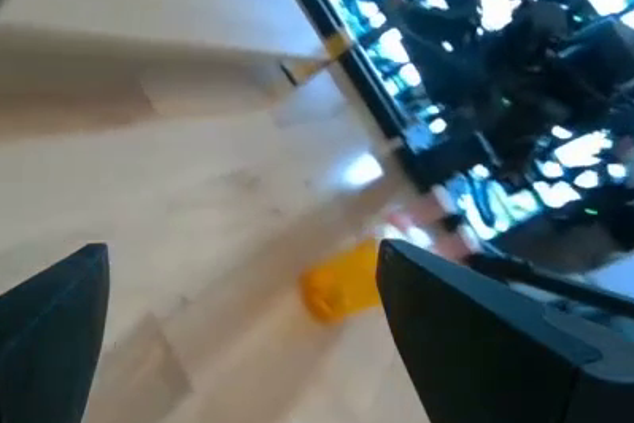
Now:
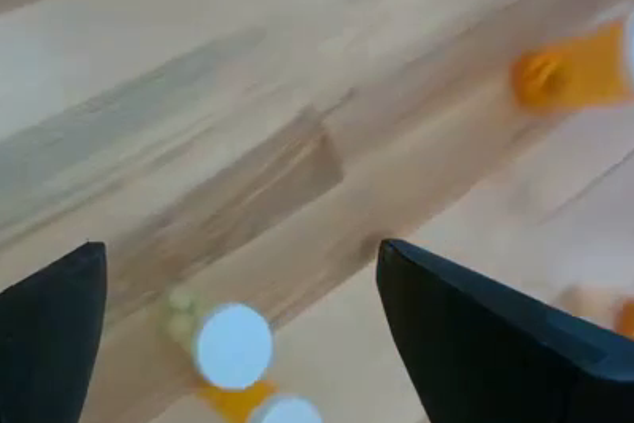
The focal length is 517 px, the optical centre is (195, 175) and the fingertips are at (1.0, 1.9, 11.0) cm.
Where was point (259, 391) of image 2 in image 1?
out of view
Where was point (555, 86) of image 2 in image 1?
[335, 300]
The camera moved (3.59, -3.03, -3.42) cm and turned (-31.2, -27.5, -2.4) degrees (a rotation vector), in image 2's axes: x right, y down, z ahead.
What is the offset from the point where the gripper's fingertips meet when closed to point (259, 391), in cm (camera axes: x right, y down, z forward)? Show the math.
Same point in image 1: out of view, so can't triangulate
Estimated depth ≈ 18.6 cm
Right of the camera = (x - centre x) × depth / focal length = (259 - 195) × 18.6 / 517 = 2.3 cm
Down from the camera = (y - centre y) × depth / focal length = (391 - 175) × 18.6 / 517 = 7.8 cm
Offset = (right, down, depth) - fingertips = (2.3, 7.8, 18.6) - (1.0, 1.9, 11.0) = (1.3, 5.9, 7.6) cm
Between the fingers? no
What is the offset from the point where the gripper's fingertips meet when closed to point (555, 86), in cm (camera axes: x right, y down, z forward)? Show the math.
Same point in image 1: (335, 300)
Lens distortion: small
Corrected for the turn = (335, 300) rotated by (31.2, 27.5, 2.4) degrees = (682, 13)
Shift in x = 682 - 555 = 127 px
Pixels from centre = 682 - 195 = 487 px
Depth = (focal length × move right - pixels from centre × move ahead) / shift = (517 × 3.59 - 487 × (-3.42)) / 127 = (1856.03 - (-1665.54)) / 127 = 3521.57 / 127 = 27.7 cm
Right of the camera ≈ 19.5 cm
Down from the camera ≈ -4.8 cm
Offset = (right, down, depth) - fingertips = (19.5, -4.8, 27.7) - (1.0, 1.9, 11.0) = (18.5, -6.7, 16.7) cm
Between the fingers? no
